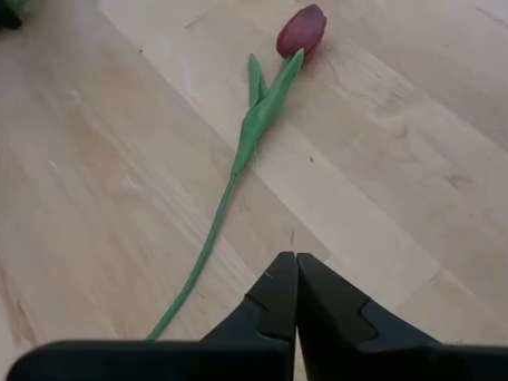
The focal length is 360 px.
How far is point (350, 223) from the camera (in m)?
0.242
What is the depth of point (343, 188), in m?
0.252
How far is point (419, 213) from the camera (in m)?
0.239
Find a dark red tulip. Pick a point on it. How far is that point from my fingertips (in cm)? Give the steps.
Where the fingertips would meet: pixel (297, 263), depth ≈ 10.9 cm
Dark red tulip: pixel (300, 31), depth ≈ 27.8 cm
Ahead = object depth − fingertip depth = 27.8 − 10.9 = 16.9 cm
Right of the fingertips ≈ 1.8 cm
Down from the fingertips ≈ -15.1 cm
Total distance = √(ahead² + right² + down²) = √(16.9² + 1.8² + (-15.1)²) = 22.7 cm
